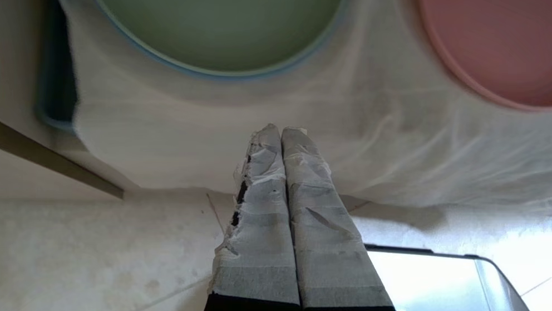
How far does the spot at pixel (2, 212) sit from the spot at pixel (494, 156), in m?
About 0.768 meters
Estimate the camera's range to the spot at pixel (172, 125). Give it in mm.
About 257 millimeters
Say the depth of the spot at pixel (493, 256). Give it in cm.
About 85.5 centimeters
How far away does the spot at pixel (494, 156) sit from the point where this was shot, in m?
About 0.364 meters
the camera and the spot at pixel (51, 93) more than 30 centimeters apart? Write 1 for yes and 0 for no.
0
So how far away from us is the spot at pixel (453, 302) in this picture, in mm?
About 526 millimeters
